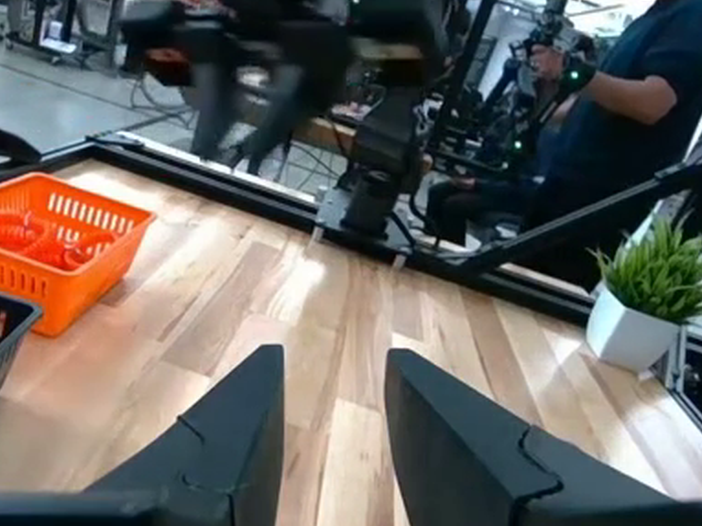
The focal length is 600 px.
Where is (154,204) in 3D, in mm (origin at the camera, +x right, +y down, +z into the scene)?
(-230, -68, 675)

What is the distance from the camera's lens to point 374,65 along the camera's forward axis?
34.1 cm

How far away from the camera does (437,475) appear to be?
3.23 inches

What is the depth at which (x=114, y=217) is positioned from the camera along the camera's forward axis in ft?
1.582

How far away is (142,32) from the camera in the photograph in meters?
0.345

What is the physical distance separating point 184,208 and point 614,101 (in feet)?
3.253

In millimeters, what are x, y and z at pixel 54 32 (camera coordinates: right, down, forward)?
(-1962, -1526, 3749)

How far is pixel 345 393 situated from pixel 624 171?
112.4 centimetres

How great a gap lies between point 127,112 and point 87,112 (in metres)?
0.386

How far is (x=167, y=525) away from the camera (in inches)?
1.33

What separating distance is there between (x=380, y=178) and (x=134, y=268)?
34.5 cm

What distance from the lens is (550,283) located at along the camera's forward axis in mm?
809

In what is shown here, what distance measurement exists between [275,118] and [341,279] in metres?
0.357

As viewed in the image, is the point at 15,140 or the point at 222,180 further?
the point at 222,180

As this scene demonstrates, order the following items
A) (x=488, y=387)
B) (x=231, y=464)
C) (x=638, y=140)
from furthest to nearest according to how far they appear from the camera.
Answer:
(x=638, y=140), (x=488, y=387), (x=231, y=464)

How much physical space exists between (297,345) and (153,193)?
1.101 feet

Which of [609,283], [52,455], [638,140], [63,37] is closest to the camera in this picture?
[52,455]

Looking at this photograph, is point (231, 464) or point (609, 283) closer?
point (231, 464)

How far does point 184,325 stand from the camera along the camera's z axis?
0.450 meters

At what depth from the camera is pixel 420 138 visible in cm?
72.8

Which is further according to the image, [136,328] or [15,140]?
[15,140]

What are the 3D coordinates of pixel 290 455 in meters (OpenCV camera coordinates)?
(-0.037, 0.115, 0.351)

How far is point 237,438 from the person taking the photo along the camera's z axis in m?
0.068
